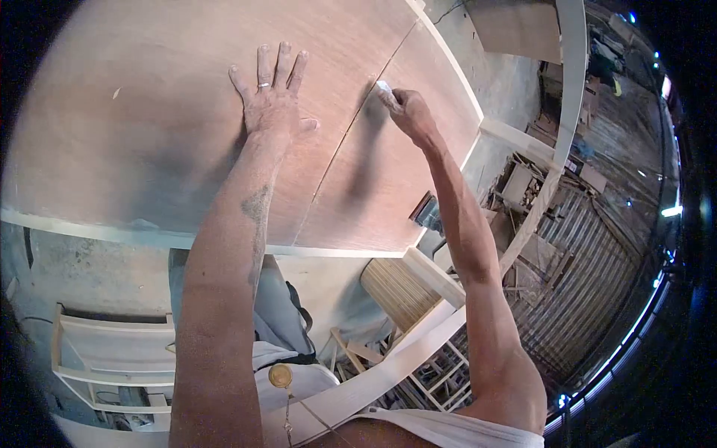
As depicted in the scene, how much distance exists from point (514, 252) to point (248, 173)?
770mm

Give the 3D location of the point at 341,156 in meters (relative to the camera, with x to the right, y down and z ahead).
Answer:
(-0.021, -0.141, 0.431)

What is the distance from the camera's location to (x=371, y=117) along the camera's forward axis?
0.415 m

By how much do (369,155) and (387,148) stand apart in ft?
0.163

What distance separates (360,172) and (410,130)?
7.16 inches

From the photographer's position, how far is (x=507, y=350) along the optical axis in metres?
0.178

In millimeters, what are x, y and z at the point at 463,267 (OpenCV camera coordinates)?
(166, 57, 308)

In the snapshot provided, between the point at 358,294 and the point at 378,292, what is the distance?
1.383 feet

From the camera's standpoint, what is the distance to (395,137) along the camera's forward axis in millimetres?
488

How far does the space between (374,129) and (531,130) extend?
331.0 cm

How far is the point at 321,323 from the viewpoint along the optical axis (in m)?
1.961

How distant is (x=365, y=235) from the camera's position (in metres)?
0.626

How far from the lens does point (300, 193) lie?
16.51 inches

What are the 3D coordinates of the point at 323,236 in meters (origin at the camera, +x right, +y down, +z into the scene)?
(-0.064, 0.017, 0.526)

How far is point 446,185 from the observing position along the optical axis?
0.317 meters

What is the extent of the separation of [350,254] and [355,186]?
22.7cm

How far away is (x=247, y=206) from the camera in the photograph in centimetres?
18.2

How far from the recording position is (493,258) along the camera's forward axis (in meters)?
0.290
